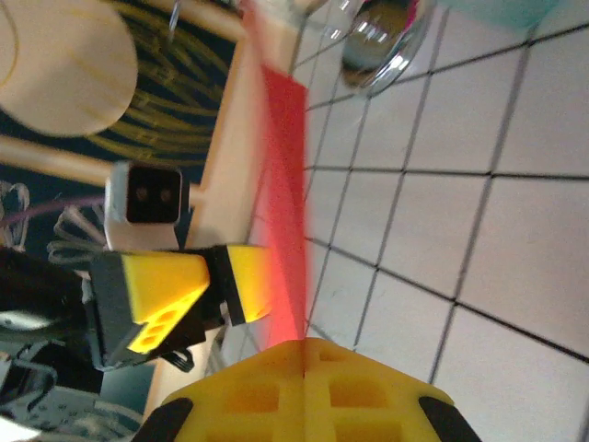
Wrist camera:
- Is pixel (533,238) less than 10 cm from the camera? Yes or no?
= no
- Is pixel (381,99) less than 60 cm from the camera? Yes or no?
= yes
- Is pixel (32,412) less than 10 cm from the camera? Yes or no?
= no
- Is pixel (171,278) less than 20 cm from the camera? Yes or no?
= yes
